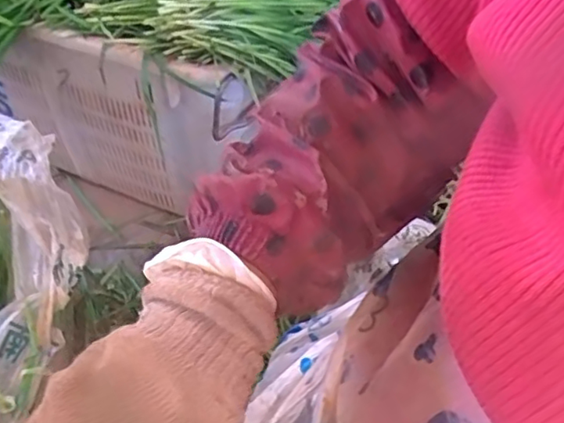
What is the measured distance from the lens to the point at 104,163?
992 mm

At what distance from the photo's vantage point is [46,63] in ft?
2.796

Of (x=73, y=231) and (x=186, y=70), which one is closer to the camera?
(x=73, y=231)

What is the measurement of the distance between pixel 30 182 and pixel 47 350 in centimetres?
15.8

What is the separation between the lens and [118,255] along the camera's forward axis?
37.78 inches

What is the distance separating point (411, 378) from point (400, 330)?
4.0 cm

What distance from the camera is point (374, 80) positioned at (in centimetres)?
30.8

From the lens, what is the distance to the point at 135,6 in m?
0.809

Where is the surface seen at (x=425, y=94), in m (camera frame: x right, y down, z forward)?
(0.069, -0.056, 0.292)

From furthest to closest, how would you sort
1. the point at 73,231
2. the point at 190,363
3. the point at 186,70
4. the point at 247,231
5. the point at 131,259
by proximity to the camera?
1. the point at 131,259
2. the point at 186,70
3. the point at 73,231
4. the point at 247,231
5. the point at 190,363

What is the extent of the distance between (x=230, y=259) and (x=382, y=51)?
0.135 meters

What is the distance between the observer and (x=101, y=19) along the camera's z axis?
79.1cm

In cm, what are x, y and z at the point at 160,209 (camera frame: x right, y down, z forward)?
(-21.4, -0.1, 101.7)

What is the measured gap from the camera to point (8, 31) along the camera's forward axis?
2.564 feet

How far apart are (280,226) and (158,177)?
28.52 inches

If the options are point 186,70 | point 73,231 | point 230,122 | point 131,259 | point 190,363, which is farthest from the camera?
point 131,259

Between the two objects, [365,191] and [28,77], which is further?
[28,77]

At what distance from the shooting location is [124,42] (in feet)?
2.449

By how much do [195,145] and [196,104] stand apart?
7.5 cm

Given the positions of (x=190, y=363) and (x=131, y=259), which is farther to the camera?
(x=131, y=259)

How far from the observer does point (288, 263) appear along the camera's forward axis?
267 mm

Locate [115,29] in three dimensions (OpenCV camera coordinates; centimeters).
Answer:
(-22.5, -24.3, 78.9)

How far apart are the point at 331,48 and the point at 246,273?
0.445 ft
